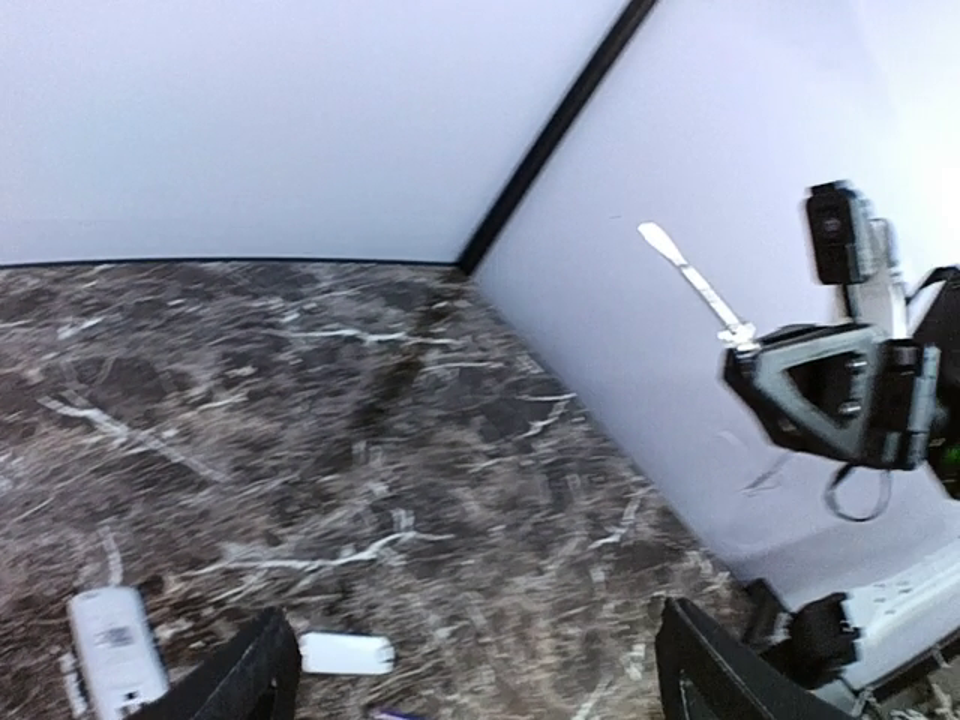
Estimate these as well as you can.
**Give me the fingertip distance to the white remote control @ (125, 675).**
approx. 25.0 centimeters

